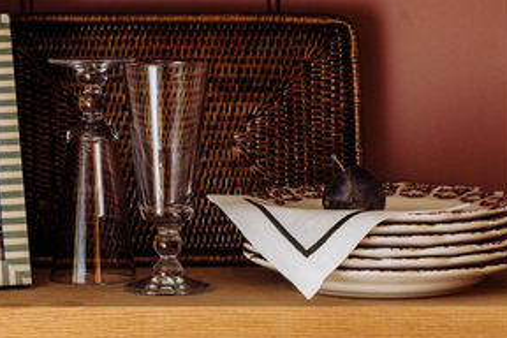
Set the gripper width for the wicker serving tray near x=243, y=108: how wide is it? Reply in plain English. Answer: It's about 0.9 feet across.
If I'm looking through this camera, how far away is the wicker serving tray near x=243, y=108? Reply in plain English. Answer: 6.3 feet.
